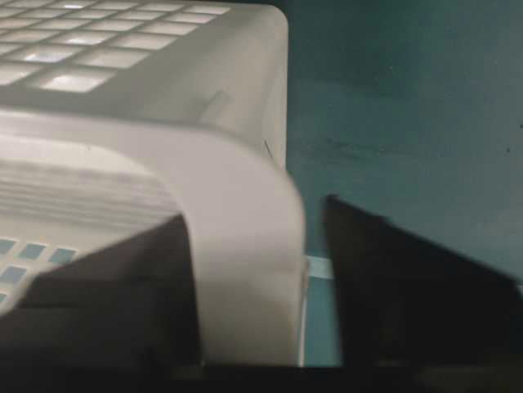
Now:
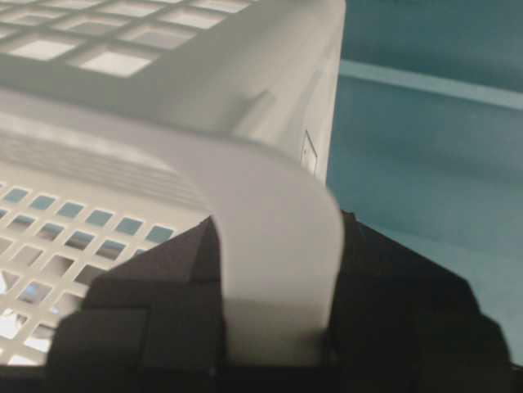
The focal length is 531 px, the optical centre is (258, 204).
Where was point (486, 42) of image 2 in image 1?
[460, 227]
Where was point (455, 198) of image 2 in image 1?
out of view
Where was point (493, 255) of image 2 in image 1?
out of view
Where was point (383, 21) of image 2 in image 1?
hidden
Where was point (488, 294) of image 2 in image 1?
out of view
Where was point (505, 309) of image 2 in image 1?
out of view
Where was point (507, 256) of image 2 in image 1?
out of view
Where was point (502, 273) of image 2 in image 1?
out of view
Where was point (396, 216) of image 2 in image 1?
out of view
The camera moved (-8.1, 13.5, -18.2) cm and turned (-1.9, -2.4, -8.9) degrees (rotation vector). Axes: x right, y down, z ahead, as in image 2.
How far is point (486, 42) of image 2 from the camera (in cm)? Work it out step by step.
Match in image 1: (460, 227)
Lens distortion: small
With the camera's turn undone = (460, 227) rotated by (1.9, 2.4, 8.9) degrees = (481, 243)
Parallax in y = 243 − 42 = 201 px
Pixels from centre = 243 − 204 = 39 px
Depth = (focal length × move down − pixels from centre × move ahead) / parallax = (531 × 13.5 − 39 × (-18.2)) / 201 = (7168.5 − (-709.8)) / 201 = 7878.3 / 201 = 39.2 cm
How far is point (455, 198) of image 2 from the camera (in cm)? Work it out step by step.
Match in image 1: out of view, so can't triangulate
Estimated depth ≈ 47.9 cm
